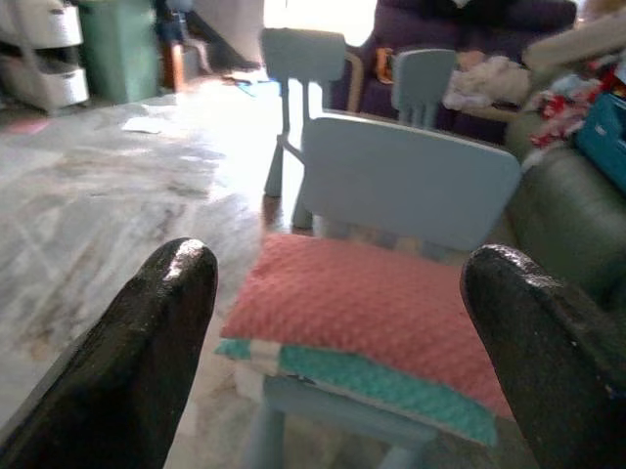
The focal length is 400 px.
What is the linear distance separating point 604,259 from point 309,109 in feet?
3.70

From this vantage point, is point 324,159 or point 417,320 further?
point 324,159

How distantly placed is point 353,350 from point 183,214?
1144 millimetres

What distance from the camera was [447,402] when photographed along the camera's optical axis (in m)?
0.58

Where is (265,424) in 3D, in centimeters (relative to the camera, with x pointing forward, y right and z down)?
(72.7, -8.9, 35.0)

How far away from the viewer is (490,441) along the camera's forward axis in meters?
0.58

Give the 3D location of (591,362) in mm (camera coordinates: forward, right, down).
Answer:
(61, 43, 20)

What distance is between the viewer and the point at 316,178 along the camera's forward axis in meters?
0.73

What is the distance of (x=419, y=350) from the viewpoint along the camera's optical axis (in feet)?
1.84

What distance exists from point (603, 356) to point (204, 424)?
3.185ft

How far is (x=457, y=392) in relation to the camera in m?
0.56

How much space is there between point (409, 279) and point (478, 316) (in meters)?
0.56

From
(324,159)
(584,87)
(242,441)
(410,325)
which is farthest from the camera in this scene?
(584,87)

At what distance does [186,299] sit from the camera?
0.08 m

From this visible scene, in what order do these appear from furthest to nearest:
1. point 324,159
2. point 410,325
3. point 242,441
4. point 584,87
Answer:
point 584,87, point 242,441, point 324,159, point 410,325

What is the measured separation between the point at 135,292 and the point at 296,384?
61.7cm

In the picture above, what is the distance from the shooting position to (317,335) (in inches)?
22.79

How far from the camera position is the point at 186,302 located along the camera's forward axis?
3.16 inches

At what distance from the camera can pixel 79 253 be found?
4.241 ft

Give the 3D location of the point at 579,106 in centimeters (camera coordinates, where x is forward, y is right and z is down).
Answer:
(138.7, 93.5, -45.2)

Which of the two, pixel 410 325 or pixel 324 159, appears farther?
pixel 324 159

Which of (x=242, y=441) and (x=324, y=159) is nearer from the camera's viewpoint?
(x=324, y=159)

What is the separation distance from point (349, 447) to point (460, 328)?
0.48 meters
